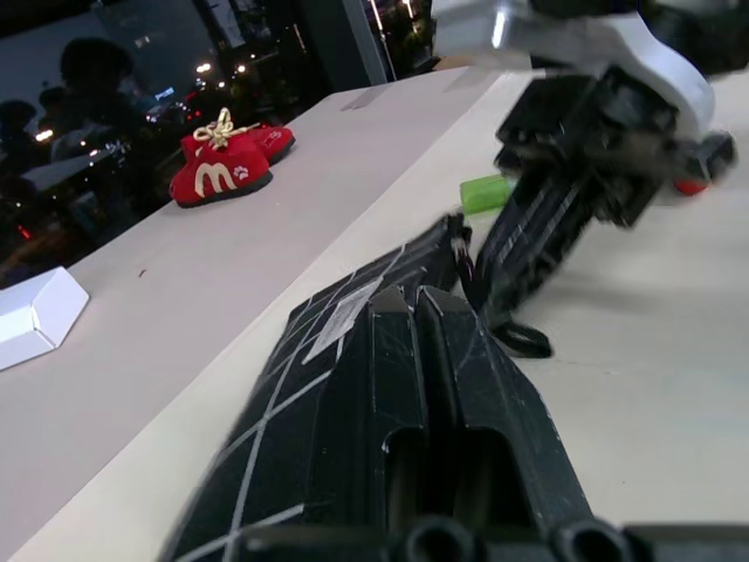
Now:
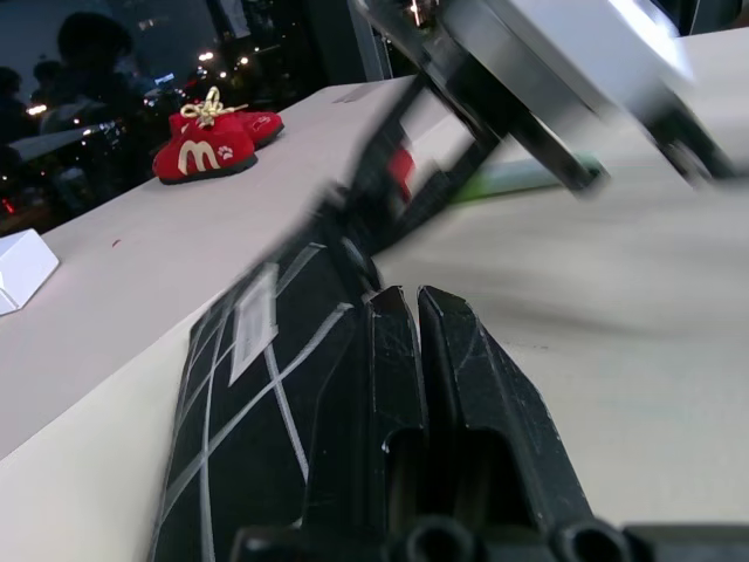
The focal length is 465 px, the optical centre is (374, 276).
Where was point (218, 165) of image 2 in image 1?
[234, 186]
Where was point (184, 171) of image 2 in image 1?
[201, 194]
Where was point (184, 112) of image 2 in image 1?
[196, 136]
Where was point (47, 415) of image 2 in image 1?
[105, 461]
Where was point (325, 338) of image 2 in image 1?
hidden
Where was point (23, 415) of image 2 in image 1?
[82, 462]
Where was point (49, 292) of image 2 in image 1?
[84, 328]
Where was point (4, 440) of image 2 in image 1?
[67, 490]
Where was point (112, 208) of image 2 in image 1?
[133, 236]
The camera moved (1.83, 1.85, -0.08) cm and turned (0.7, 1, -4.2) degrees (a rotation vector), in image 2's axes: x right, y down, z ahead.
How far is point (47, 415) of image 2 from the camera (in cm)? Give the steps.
In image 1: (105, 461)
Lens distortion: small
With the camera's turn undone = (105, 461) rotated by (-0.7, -1, 4.2) degrees = (79, 449)
Disparity in y = 449 - 415 = 34 px
Pixels from centre = 449 - 276 = 173 px
Depth = (focal length * move down - pixels from centre * move ahead) / disparity = (465 * 1.85 - 173 * (-0.08)) / 34 = (860.25 - (-13.84)) / 34 = 874.09 / 34 = 25.7 cm
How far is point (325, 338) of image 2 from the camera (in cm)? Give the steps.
In image 1: hidden, so can't triangulate
Estimated depth ≈ 13.7 cm
